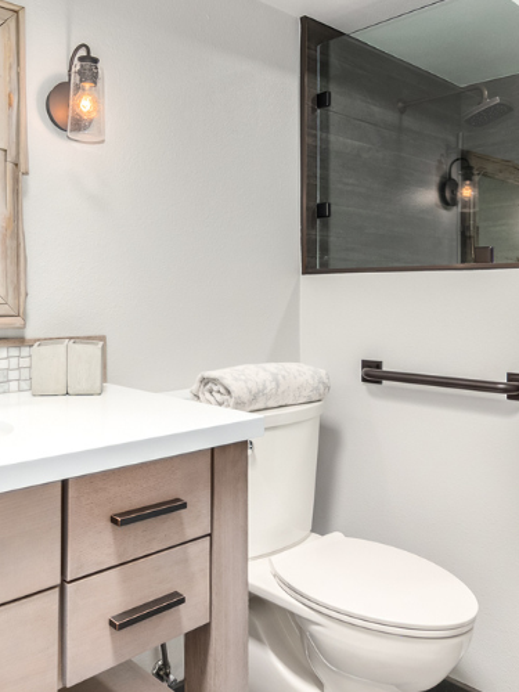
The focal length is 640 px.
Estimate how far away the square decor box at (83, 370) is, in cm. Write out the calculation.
Edge pixels: (85, 339), (85, 395)
Real span ≈ 12.8 cm
Span in pixels = 395 − 339 = 56 px
Depth = focal length × real span / span in pixels = 640 × 12.8 / 56 = 146.3 cm
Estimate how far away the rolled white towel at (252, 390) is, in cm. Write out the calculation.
Edge pixels: (191, 393), (329, 381)
Real span ≈ 36.5 cm
Span in pixels = √((329 − 191)² + (393 − 381)²) = 139 px
Depth = focal length × real span / span in pixels = 640 × 36.5 / 139 = 168.1 cm
